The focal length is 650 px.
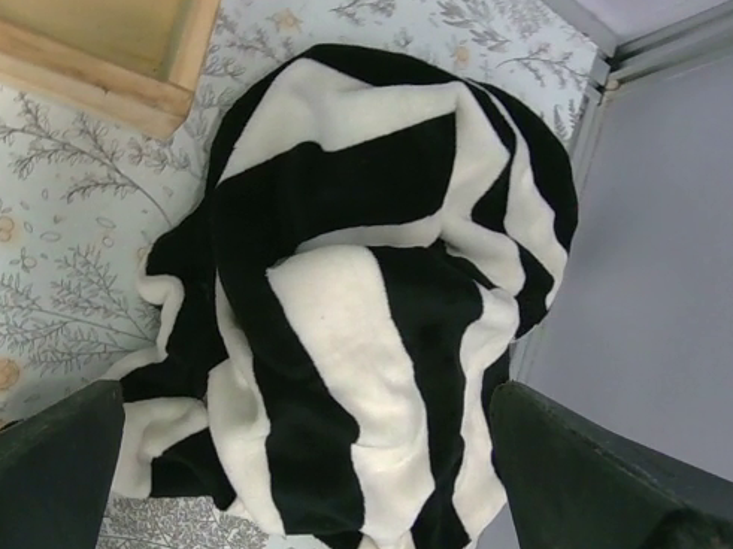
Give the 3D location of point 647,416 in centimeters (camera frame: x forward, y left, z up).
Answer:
(48.8, -20.6, -10.6)

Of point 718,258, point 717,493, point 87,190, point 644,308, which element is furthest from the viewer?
point 644,308

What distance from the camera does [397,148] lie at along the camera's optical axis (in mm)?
394

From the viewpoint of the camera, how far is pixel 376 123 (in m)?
0.393

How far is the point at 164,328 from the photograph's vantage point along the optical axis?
0.354 m

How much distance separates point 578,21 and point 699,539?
598 millimetres

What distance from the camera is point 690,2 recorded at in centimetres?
57.1

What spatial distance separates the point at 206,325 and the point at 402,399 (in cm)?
12.2

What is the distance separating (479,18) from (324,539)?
0.408 metres

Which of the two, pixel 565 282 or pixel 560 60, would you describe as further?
pixel 565 282

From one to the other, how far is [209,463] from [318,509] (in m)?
0.072

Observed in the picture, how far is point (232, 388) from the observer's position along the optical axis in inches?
14.01

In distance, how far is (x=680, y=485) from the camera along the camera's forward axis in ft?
0.283

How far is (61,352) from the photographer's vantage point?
354 millimetres

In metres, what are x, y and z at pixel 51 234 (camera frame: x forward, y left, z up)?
(0.355, 0.180, 0.023)

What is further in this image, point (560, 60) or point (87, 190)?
point (560, 60)

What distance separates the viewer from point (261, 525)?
378 mm

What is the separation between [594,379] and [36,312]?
0.422 m

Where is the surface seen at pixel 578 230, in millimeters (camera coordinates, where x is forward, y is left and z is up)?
(617, -193, 40)

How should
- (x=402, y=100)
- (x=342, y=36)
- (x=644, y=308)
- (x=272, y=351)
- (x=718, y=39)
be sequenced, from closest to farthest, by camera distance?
1. (x=272, y=351)
2. (x=402, y=100)
3. (x=342, y=36)
4. (x=644, y=308)
5. (x=718, y=39)

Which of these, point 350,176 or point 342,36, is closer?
point 350,176

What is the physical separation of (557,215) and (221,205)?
0.313m

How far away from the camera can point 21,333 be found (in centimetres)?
34.4
